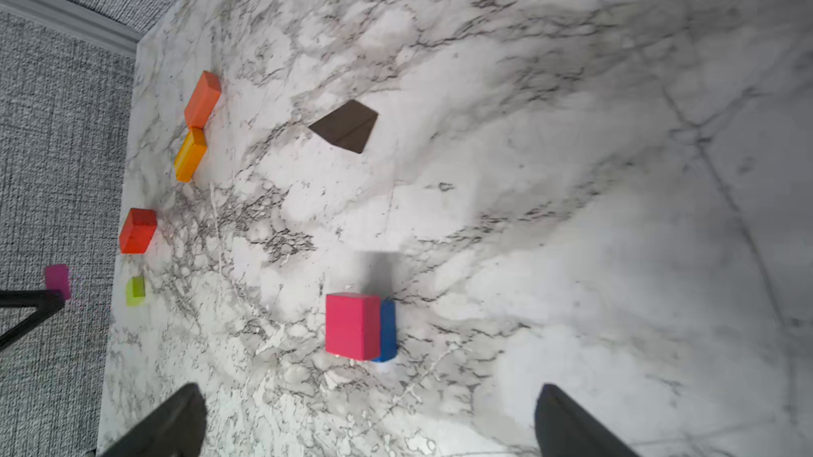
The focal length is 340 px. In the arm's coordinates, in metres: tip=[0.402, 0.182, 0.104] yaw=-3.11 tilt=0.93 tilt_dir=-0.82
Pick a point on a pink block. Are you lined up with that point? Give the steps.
Pink block: pixel (56, 272)
Going straight down, the gripper lands at: (492, 351)
Offset right in the image ≈ -0.342 m
Offset up in the image ≈ 0.038 m
Image right, in the arm's axes = (cos(yaw), sin(yaw)) = (cos(-3.11), sin(-3.11)) = (-1.000, -0.032)
Image up, in the arm's axes = (-sin(yaw), cos(yaw)) = (0.032, -1.000)
Move = offset right × image right + offset up × image up = -0.342 × (-1.000, -0.032) + 0.038 × (0.032, -1.000) = (0.343, -0.027) m
Goal = tip + move = (0.402, 0.182) + (0.343, -0.027) = (0.745, 0.155) m
Distance to move = √(0.343² + (-0.027)²) = 0.344 m
Lined up (within 0.02 m)? 0.344 ≥ 0.02, so no
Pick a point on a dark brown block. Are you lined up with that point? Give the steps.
Dark brown block: pixel (346, 127)
Going straight down, the gripper lands at: (492, 351)
Offset right in the image ≈ -0.078 m
Offset up in the image ≈ 0.121 m
Image right, in the arm's axes = (cos(yaw), sin(yaw)) = (cos(-3.11), sin(-3.11)) = (-1.000, -0.032)
Image up, in the arm's axes = (-sin(yaw), cos(yaw)) = (0.032, -1.000)
Move = offset right × image right + offset up × image up = -0.078 × (-1.000, -0.032) + 0.121 × (0.032, -1.000) = (0.082, -0.119) m
Goal = tip + move = (0.402, 0.182) + (0.082, -0.119) = (0.484, 0.063) m
Distance to move = √(0.082² + (-0.119)²) = 0.145 m
Lined up (within 0.02 m)? 0.145 ≥ 0.02, so no
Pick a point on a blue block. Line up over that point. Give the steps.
Blue block: pixel (390, 344)
Going straight down, the gripper lands at: (492, 351)
Offset right in the image ≈ -0.056 m
Offset up in the image ≈ -0.002 m
Image right, in the arm's axes = (cos(yaw), sin(yaw)) = (cos(-3.11), sin(-3.11)) = (-1.000, -0.032)
Image up, in the arm's axes = (-sin(yaw), cos(yaw)) = (0.032, -1.000)
Move = offset right × image right + offset up × image up = -0.056 × (-1.000, -0.032) + (-0.002) × (0.032, -1.000) = (0.056, 0.004) m
Goal = tip + move = (0.402, 0.182) + (0.056, 0.004) = (0.458, 0.186) m
Distance to move = √(0.056² + 0.004²) = 0.056 m
Already lined up (within 0.02 m)? 0.056 ≥ 0.02, so no
